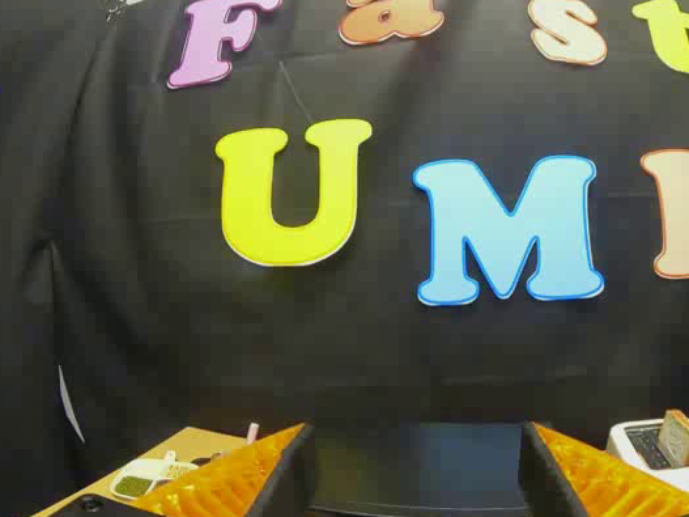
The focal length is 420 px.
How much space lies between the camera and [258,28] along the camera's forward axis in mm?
816

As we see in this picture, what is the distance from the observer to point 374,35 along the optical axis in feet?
2.560

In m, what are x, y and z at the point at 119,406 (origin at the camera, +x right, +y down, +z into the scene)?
(-0.518, 0.362, 0.778)

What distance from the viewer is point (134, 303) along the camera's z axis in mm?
788

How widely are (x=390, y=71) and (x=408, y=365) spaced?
0.658m

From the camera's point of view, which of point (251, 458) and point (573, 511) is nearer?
point (573, 511)

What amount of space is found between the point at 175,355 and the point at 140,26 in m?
0.942

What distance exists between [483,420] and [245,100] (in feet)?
2.844

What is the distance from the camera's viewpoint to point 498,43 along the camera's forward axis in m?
0.745

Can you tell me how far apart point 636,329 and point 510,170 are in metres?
0.442

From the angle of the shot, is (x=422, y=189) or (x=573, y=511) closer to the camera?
(x=573, y=511)

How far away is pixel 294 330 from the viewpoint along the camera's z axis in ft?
2.495

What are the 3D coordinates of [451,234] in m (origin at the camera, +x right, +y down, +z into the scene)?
(0.192, -0.049, 0.741)

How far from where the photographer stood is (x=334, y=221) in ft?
2.482

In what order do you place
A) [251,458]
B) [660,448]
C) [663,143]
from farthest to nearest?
[663,143] > [660,448] > [251,458]

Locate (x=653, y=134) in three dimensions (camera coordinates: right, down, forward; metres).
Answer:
(0.637, -0.311, 0.678)

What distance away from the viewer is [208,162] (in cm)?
80.0

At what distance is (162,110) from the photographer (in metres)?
0.825

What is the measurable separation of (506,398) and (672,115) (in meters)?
0.794

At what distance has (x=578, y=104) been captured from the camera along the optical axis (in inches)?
28.06

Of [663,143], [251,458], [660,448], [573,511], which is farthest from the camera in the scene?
[663,143]

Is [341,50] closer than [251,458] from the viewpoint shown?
No

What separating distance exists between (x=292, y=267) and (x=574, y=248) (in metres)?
0.527
